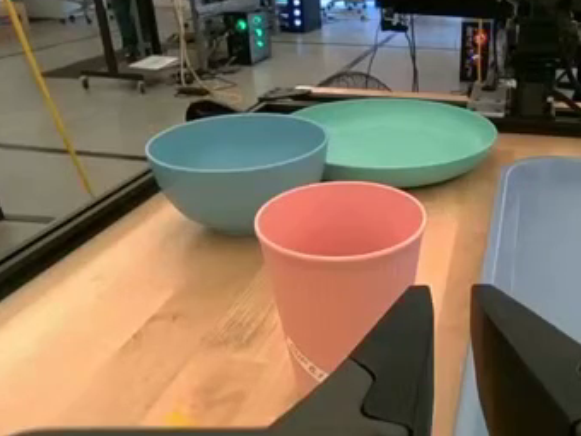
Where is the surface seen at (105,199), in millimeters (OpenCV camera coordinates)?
(-162, -17, 534)

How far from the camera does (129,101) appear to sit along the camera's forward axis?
3.944 metres

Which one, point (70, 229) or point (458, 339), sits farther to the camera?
point (70, 229)

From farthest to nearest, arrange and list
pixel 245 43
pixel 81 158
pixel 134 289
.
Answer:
1. pixel 245 43
2. pixel 81 158
3. pixel 134 289

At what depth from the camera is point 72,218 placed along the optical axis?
1.652ft

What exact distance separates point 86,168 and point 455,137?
2.538 metres

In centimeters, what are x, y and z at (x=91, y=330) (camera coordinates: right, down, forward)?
(-12.2, 7.1, 37.7)

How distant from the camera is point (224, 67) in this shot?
14.608 ft

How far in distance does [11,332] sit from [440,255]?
0.965 feet

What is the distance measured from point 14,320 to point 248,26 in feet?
14.333

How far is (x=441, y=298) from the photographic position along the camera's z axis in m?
0.374

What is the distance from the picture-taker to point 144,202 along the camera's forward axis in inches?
21.63

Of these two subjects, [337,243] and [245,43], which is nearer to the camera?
[337,243]

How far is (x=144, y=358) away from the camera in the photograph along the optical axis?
348mm

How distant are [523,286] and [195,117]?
19.74 inches

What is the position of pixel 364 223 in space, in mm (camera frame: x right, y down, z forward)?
(41, 3, 297)

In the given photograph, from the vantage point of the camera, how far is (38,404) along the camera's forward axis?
0.322 meters

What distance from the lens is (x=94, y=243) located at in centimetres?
48.2

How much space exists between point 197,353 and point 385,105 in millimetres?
447

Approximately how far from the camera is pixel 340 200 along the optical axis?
299mm

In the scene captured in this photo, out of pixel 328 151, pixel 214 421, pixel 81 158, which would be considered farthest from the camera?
pixel 81 158

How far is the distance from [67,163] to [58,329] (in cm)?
276.5

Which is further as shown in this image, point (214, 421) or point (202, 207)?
point (202, 207)
